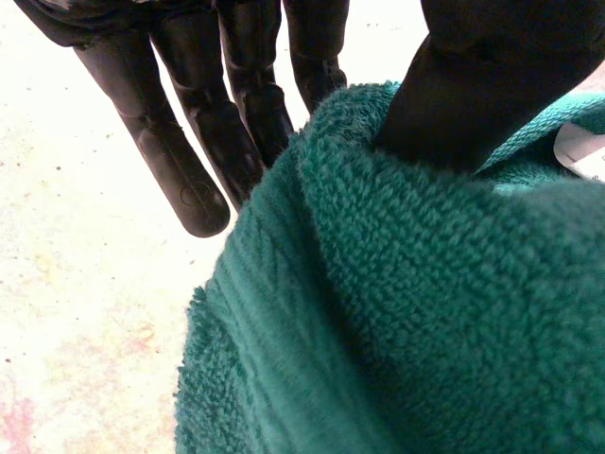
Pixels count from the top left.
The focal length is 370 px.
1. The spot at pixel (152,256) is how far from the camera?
approximately 65.7 centimeters
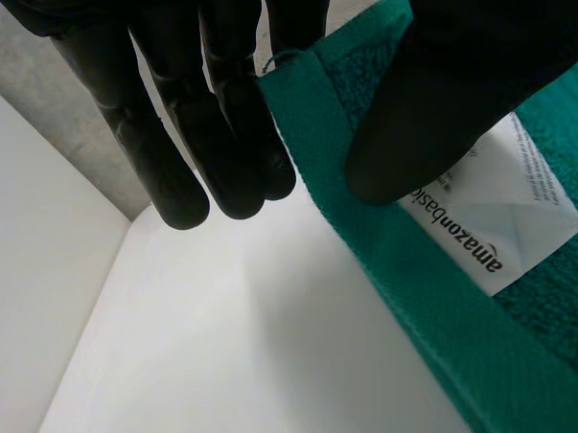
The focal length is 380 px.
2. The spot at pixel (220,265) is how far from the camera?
approximately 32.2 centimeters
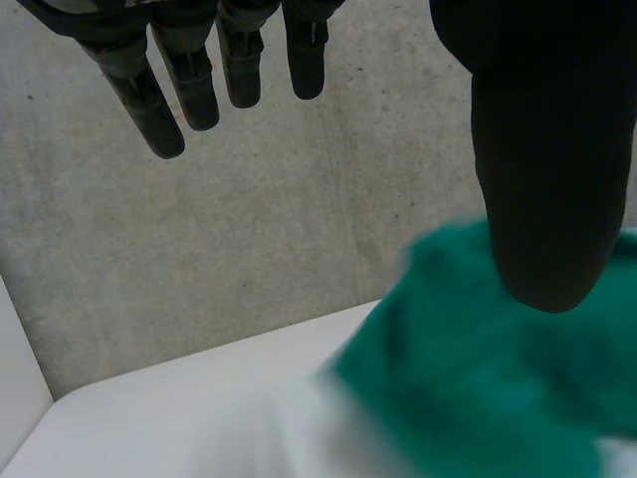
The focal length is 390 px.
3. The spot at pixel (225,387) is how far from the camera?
approximately 58.1 centimeters
